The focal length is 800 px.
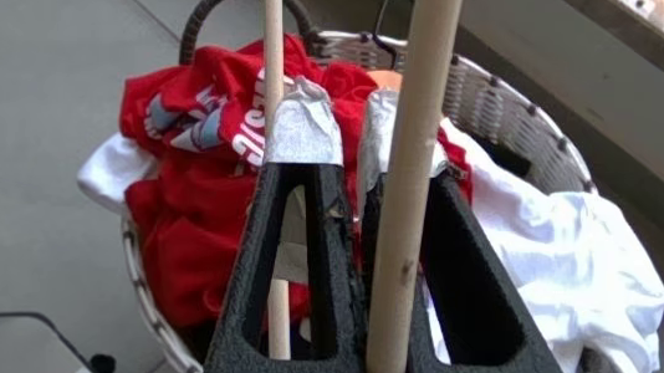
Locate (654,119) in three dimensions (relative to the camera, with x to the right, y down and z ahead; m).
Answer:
(0.343, -0.073, 0.885)

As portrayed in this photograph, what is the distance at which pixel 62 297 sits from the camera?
0.922 m

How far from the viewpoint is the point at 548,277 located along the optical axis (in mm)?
584

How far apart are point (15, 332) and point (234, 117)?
28.2 centimetres

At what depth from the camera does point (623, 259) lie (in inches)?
23.16

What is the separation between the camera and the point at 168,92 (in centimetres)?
58.8

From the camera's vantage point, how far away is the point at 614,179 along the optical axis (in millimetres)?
1010

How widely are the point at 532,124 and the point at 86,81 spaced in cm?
62.1

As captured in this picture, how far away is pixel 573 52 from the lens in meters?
0.904

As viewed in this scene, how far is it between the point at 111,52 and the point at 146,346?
0.404 m

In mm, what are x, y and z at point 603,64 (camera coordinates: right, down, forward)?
(288, -132, 879)

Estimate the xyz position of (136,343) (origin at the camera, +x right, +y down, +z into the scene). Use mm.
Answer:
(-221, 175, 907)

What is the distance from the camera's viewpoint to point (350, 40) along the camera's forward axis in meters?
0.708

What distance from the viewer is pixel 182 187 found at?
55.9 cm

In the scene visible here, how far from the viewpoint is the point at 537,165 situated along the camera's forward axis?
68.4 centimetres

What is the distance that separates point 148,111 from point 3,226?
44.9cm
